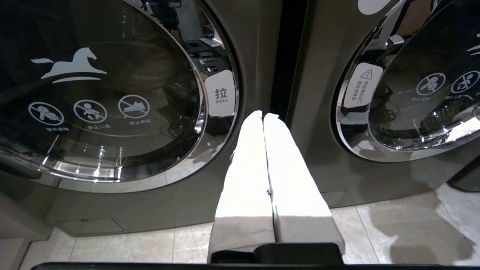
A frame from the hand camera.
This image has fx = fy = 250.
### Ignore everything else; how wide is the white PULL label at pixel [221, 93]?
5.0 cm

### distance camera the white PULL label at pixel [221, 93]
44.2 cm

